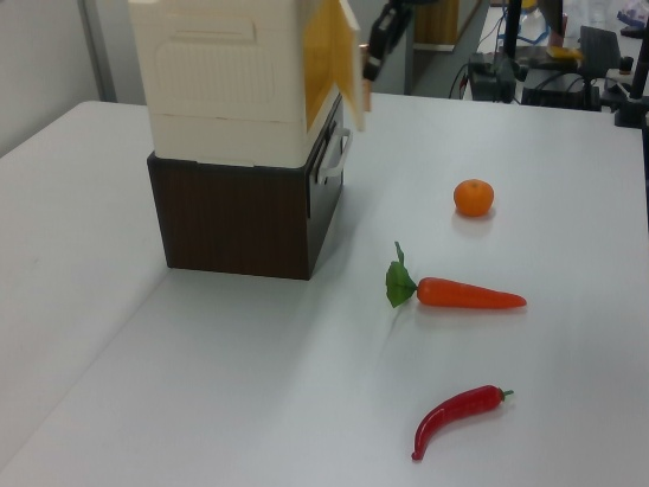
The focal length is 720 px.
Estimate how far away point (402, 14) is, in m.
0.994
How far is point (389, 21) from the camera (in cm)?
97.6
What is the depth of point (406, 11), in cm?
101.4
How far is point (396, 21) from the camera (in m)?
0.987
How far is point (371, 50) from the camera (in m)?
1.019
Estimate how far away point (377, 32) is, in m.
0.980
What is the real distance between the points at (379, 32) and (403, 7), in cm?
4.7
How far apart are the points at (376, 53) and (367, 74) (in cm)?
4.4
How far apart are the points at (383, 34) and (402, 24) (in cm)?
4.5
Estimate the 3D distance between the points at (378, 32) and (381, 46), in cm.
2.5
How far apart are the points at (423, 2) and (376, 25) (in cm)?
7.2
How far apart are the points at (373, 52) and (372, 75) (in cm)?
4.2
